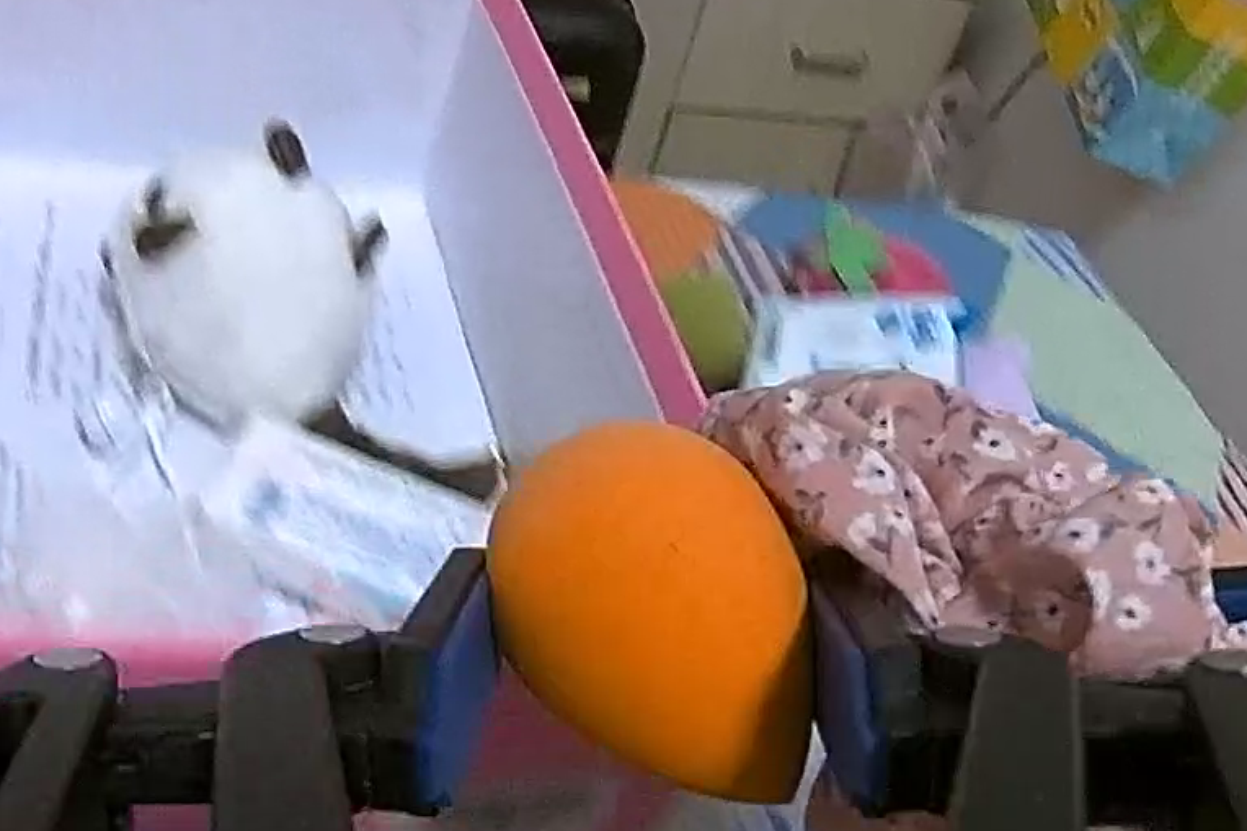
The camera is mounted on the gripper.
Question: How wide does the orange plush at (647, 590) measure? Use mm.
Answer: 36 millimetres

